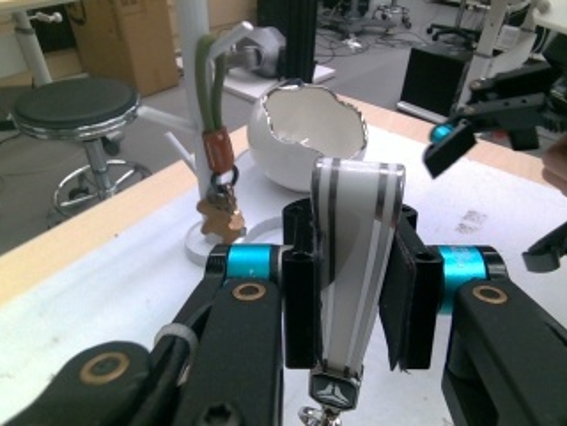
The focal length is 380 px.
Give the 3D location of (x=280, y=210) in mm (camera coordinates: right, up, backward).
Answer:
(-2, 3, -413)

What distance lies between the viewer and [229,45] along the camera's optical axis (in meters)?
0.248

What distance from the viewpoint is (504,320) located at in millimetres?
61

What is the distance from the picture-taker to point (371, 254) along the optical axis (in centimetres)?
8.5

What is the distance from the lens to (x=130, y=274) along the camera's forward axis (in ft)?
1.181

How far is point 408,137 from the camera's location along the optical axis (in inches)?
24.49

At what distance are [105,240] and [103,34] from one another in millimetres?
1974

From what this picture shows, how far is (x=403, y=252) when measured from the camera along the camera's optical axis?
82 millimetres

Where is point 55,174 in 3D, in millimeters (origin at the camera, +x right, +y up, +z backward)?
(-887, 149, -1548)

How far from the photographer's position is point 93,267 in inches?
14.39

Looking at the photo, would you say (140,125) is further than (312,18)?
Yes

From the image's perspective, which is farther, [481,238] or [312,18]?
[312,18]

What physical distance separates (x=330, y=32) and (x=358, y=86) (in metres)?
1.104

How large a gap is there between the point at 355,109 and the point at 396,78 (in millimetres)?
2323

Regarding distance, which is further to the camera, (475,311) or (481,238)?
(481,238)

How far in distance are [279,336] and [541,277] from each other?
1.318 feet

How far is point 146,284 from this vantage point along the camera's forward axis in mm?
351

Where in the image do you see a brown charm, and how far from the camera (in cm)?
(220, 220), 34.6 cm
